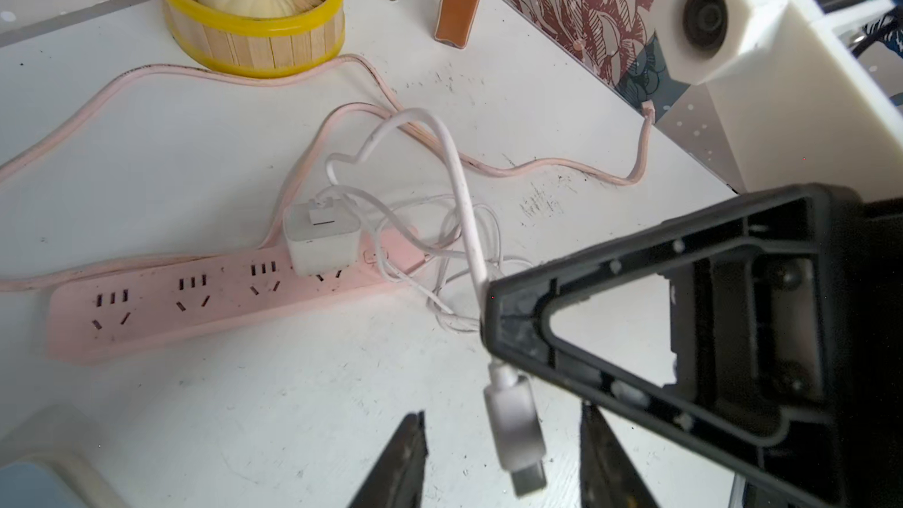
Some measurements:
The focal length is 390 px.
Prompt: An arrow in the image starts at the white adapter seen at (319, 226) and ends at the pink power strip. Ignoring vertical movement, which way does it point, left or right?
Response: Left.

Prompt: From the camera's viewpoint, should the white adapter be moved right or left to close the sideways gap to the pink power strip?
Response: Left.

